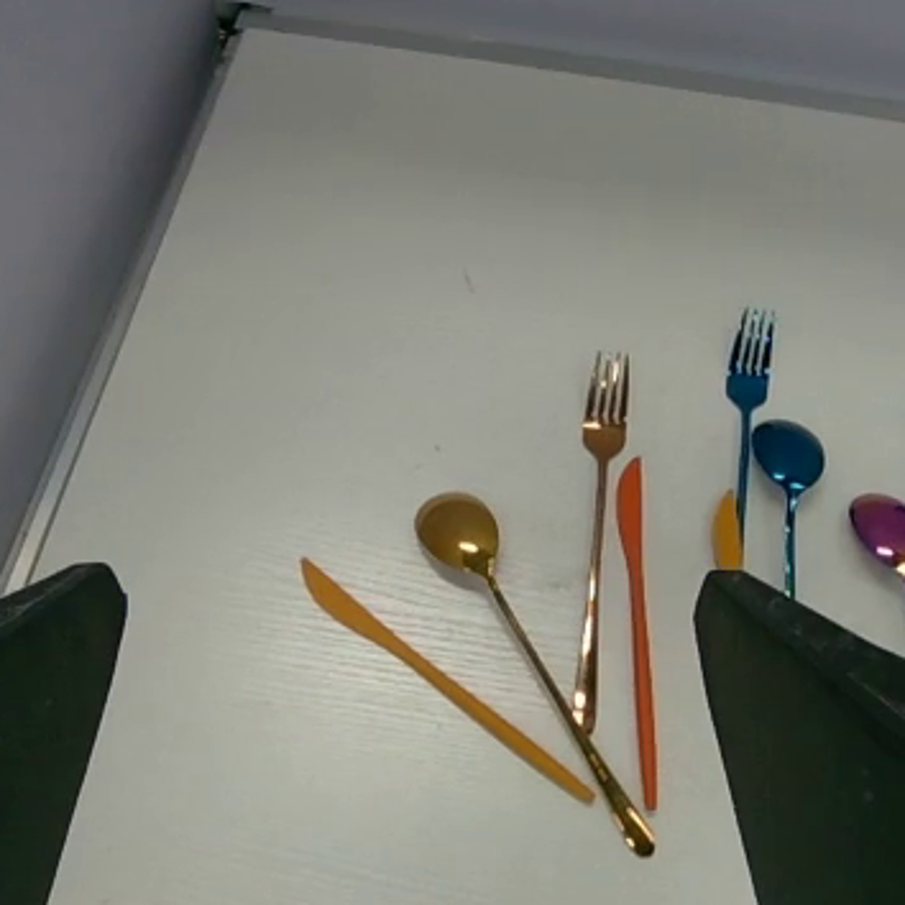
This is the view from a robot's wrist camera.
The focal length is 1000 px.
For alignment with the orange knife @ [627, 497], what lateral step should the arm take?
Options: 4.0 inches right | 4.0 inches left
Answer: 4.0 inches right
Do we move right or left to line up with the gold spoon @ [458, 533]?
Options: right | left
Answer: right
In this image, is the gold fork less than 24 inches from the tips of the fingers?
Options: Yes | No
Answer: Yes
What's the camera depth reading for the orange knife @ [627, 497]?
Options: 2.3 inches | 10.1 inches | 21.2 inches | 4.8 inches
Answer: 21.2 inches
How far does the arm still need to advance before the fingertips are even with the gold spoon @ [458, 533]?
Options: 15.4 inches | 26.7 inches | 8.8 inches | 46.4 inches
Answer: 8.8 inches
